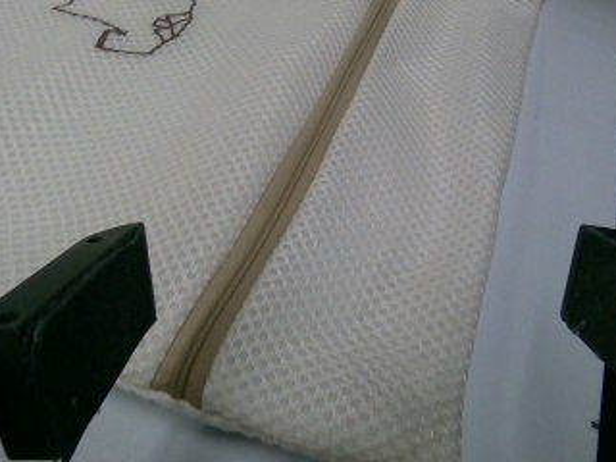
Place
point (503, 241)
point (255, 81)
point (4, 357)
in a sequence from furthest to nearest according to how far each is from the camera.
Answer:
point (255, 81) > point (503, 241) > point (4, 357)

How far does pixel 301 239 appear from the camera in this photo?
15.3cm

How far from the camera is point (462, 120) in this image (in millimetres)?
190

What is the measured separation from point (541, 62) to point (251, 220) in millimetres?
176

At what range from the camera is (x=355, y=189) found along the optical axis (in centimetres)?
16.7

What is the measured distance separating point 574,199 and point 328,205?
104 millimetres

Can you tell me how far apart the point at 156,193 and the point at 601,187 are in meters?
0.183

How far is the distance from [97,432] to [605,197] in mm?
206

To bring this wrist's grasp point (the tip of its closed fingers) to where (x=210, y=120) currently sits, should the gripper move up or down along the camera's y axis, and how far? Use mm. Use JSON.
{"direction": "up", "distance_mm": 55}

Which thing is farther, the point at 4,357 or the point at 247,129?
the point at 247,129

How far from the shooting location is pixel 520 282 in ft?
0.496

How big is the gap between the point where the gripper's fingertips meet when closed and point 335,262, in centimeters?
3.7

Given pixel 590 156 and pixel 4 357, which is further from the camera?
pixel 590 156

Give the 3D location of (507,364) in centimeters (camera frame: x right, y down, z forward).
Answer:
(6.5, 4.4, 13.6)

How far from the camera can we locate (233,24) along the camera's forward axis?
0.207 meters

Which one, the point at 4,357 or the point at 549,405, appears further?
the point at 549,405

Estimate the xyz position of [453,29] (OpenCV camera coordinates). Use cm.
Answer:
(7.8, -10.9, 22.3)

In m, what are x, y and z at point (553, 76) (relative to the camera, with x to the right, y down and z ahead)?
(0.125, -0.079, 0.210)

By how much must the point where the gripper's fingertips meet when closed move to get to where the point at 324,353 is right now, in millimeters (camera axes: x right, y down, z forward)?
(-6, 32, 21)

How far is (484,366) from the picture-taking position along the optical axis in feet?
0.443

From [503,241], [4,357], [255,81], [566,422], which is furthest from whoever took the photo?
[255,81]

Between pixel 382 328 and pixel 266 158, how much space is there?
81mm

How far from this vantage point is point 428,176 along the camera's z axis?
0.173 meters

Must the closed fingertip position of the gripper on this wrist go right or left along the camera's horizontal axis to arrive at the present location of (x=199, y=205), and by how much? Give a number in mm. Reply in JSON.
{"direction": "left", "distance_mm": 52}

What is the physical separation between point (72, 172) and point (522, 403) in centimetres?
17.9

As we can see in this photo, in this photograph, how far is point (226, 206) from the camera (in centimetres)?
15.8

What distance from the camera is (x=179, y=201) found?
0.158m
